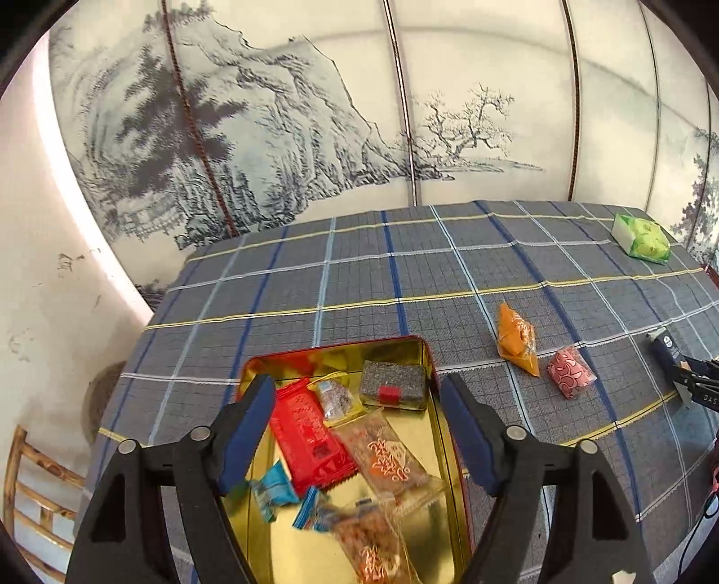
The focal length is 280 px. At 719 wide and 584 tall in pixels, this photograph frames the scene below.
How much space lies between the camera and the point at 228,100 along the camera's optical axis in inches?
17.83

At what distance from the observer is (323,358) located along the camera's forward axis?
264 millimetres

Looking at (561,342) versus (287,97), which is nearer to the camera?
(561,342)

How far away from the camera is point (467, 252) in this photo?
411 millimetres

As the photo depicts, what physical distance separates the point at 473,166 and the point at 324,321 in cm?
56.3

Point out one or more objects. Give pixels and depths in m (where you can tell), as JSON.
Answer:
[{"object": "open gold tin", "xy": [442, 470], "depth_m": 0.195}, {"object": "orange packet", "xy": [517, 336], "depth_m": 0.242}, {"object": "red packet", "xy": [310, 440], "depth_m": 0.222}, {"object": "pink packet", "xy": [570, 372], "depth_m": 0.203}, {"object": "bamboo chair", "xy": [26, 484]}, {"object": "grey speckled snack block", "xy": [393, 386], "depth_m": 0.238}]

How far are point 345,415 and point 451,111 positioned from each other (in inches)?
26.24

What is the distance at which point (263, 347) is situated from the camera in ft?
1.10

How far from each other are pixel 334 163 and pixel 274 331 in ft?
1.50

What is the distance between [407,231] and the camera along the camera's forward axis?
48.4cm

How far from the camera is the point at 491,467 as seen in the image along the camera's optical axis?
0.06m

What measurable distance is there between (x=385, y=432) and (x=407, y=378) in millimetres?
55

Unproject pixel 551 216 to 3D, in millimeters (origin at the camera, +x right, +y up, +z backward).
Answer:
(419, 192, -467)

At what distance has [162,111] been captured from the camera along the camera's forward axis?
0.42 m

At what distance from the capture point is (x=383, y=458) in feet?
0.64

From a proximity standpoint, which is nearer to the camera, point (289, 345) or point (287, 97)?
point (289, 345)

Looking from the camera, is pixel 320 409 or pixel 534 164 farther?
pixel 534 164

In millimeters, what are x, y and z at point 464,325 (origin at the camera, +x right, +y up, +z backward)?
(125, -23, -308)
